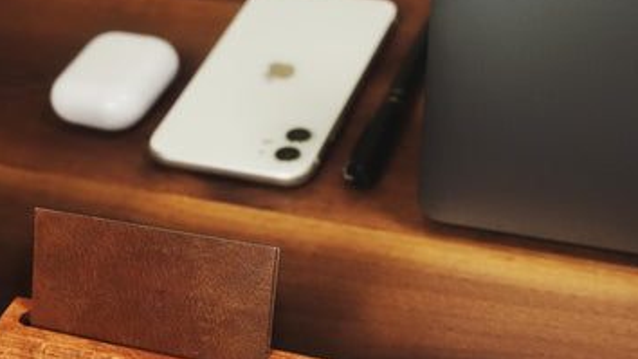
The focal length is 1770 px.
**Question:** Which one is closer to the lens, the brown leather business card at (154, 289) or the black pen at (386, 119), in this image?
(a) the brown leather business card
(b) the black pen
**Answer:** (a) the brown leather business card

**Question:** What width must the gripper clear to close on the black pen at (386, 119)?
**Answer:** 1.3 centimeters

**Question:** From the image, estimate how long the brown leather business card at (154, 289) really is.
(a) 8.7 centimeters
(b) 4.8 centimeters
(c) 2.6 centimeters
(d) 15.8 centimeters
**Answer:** (a) 8.7 centimeters

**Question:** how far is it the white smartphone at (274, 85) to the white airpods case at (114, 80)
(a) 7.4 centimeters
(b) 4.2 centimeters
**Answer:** (a) 7.4 centimeters

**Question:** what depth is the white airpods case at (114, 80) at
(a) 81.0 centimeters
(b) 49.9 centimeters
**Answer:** (a) 81.0 centimeters

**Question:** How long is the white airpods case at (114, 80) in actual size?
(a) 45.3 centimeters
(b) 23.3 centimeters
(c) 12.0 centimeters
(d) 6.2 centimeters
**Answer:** (d) 6.2 centimeters

